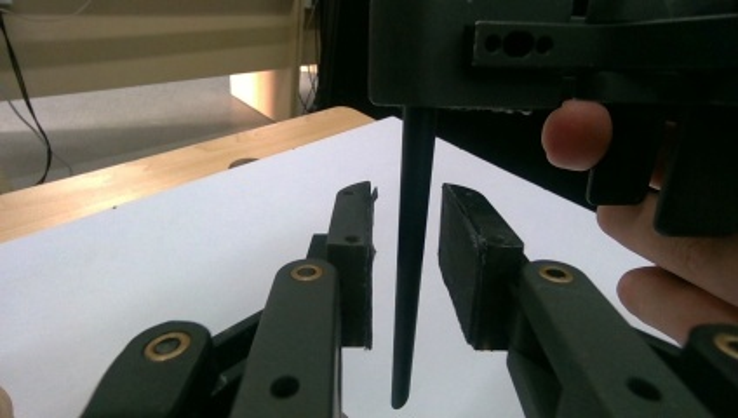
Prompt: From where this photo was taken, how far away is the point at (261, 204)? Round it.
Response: Roughly 36 centimetres

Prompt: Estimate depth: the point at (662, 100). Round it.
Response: Roughly 7 centimetres

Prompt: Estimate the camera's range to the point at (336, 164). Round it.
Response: Roughly 45 centimetres

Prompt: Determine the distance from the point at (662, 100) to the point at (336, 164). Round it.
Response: Roughly 39 centimetres

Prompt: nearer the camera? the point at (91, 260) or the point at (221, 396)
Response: The point at (221, 396)

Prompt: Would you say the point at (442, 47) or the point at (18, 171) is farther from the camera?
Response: The point at (18, 171)

